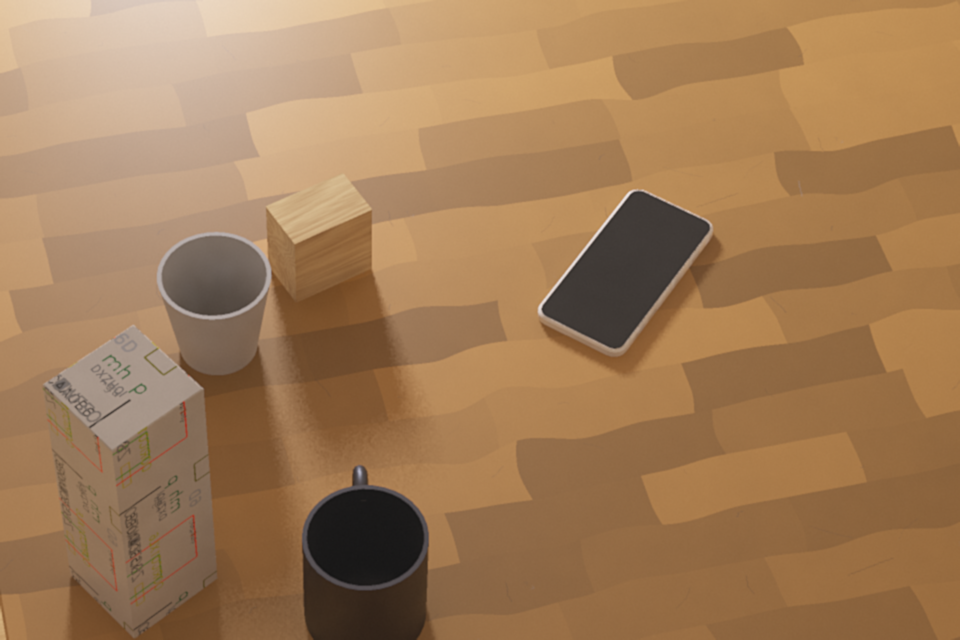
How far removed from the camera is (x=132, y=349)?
1.661 m

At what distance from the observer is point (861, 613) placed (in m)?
1.807

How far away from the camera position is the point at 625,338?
1.940m

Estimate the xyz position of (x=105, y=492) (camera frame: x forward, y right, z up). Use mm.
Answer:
(1661, -232, -107)

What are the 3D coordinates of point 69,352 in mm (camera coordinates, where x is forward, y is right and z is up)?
(1924, -294, -23)

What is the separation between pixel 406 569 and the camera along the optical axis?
1.804 m

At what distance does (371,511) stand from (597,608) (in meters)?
0.168

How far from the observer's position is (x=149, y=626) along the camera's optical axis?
177.8 centimetres

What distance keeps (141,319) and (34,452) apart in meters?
0.137

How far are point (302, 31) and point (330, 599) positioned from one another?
58.5cm

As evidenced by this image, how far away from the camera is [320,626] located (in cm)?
175.5

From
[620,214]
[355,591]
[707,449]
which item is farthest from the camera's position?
[620,214]

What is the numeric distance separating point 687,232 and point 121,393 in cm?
53.5

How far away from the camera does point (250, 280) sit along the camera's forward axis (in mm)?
1911

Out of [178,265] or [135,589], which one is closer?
[135,589]

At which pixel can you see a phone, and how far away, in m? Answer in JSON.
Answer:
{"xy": [625, 273], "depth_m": 1.978}

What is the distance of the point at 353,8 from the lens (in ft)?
7.069

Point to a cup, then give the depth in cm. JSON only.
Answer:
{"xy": [215, 290], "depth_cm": 193.0}

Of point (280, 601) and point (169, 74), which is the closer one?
point (280, 601)
